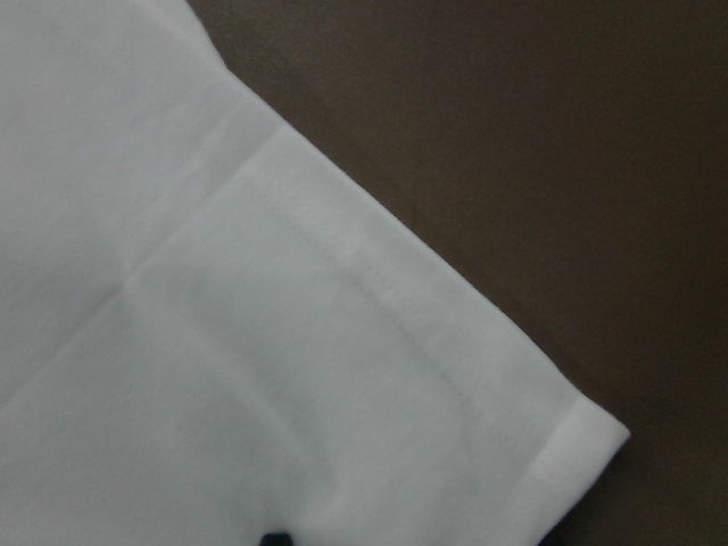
Depth to point [353, 444], please. (in mm) It's 139 millimetres away.
Can you estimate how far point [353, 444] is from point [327, 19]? (in mm) About 123 millimetres.
I'm checking: point [155, 452] further than 300 millimetres from the camera? Answer yes or no. No.
Can you tell how far point [379, 295] is from the camera? (in mm) 145 millimetres.
Point [155, 452] and point [381, 107]: distance? (in mm) It comes to 114 millimetres.
